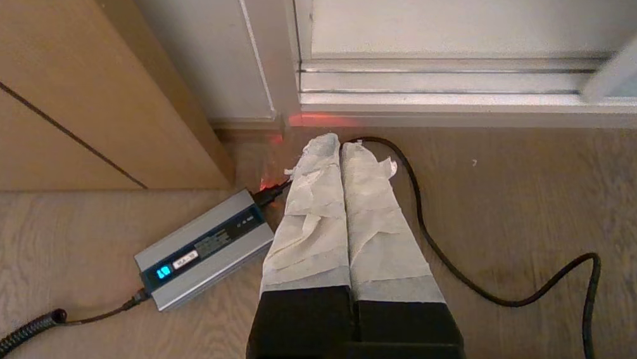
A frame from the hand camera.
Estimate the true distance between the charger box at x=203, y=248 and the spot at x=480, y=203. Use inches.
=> Around 19.0 inches, point to point.
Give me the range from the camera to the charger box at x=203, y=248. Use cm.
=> Somewhere near 66.8 centimetres.
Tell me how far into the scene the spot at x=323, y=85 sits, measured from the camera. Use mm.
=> About 740 millimetres.
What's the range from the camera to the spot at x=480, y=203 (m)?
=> That's 0.740 metres.
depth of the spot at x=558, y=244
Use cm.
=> About 71.7 centimetres.
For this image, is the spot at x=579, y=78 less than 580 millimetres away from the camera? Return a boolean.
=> False
